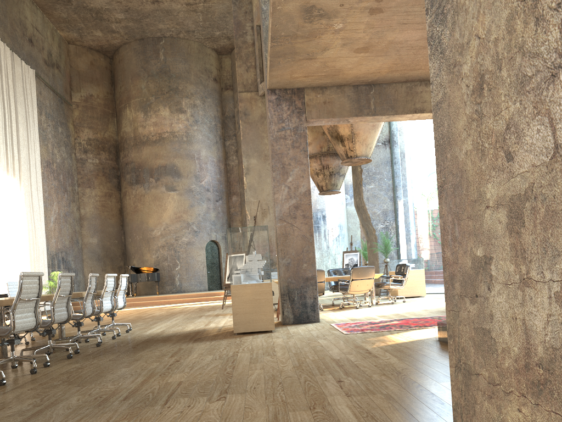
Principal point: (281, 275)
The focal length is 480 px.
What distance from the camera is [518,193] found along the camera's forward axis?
912 millimetres

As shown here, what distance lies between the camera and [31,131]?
16.6 m

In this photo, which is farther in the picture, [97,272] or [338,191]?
[97,272]

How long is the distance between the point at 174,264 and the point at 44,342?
13408mm

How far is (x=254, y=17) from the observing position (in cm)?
1466

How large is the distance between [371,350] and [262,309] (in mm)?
2440

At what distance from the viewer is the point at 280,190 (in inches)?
310

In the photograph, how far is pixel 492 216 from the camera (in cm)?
102

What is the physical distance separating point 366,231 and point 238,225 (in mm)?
9254

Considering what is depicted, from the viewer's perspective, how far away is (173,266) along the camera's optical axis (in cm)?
2110

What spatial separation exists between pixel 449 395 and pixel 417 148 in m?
16.4

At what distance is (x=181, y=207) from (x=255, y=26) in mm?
8733

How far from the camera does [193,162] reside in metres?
21.4

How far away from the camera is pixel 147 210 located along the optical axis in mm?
21237

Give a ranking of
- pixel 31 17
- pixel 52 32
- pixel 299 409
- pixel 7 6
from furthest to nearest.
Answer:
pixel 52 32 > pixel 31 17 > pixel 7 6 > pixel 299 409

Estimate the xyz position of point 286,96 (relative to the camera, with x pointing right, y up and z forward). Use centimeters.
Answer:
(9, 294, 789)

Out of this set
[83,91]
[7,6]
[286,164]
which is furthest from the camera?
[83,91]

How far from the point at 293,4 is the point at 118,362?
14.5 ft

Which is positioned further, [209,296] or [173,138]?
[173,138]

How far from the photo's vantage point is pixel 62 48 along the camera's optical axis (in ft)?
67.2

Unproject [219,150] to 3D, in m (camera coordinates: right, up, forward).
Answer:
(-2.88, 5.87, 22.49)

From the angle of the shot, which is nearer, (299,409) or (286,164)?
(299,409)

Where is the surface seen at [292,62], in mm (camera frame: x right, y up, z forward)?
(162, 3069, 6944)
